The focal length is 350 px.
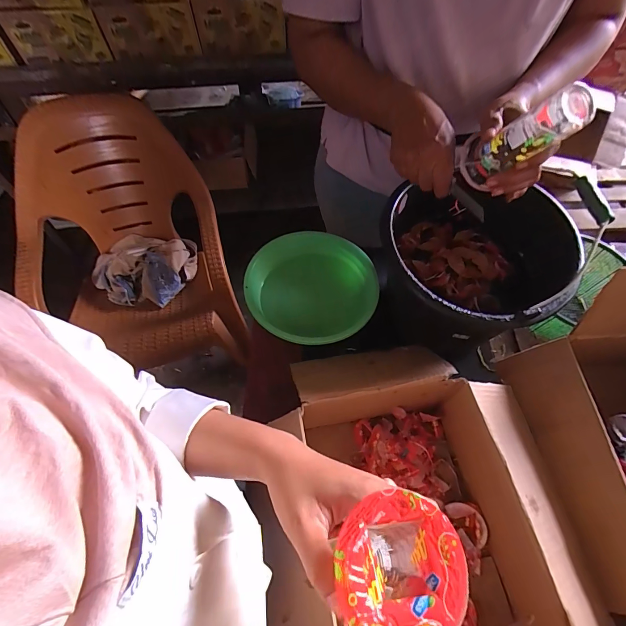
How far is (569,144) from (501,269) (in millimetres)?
1587

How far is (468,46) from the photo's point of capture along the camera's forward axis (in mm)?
489

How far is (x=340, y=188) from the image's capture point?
724mm

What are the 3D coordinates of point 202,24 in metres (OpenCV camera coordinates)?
(-0.305, -0.796, 0.994)

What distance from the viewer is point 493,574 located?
0.481 m

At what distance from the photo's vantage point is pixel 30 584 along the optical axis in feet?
0.435

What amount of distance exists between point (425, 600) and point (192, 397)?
23.1 centimetres

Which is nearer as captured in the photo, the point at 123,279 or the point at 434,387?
the point at 434,387

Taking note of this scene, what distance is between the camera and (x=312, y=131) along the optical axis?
1.224m

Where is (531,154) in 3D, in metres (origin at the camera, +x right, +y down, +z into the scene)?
(0.230, -0.167, 0.368)

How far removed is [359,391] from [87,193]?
1.123 meters

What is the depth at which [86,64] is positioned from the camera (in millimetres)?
966

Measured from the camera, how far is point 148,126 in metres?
1.067

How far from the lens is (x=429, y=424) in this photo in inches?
22.03

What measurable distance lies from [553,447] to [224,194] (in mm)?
1330

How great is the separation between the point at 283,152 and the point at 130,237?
0.627m

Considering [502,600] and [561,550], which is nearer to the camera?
[561,550]

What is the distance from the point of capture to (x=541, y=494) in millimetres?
439

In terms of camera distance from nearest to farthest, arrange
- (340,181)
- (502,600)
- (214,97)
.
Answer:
(502,600) → (340,181) → (214,97)

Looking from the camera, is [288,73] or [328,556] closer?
[328,556]

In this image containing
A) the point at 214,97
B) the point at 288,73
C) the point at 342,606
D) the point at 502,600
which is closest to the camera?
the point at 342,606

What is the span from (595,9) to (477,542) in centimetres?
76.6

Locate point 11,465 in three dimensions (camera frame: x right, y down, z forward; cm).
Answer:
(-14.0, 7.1, 16.5)
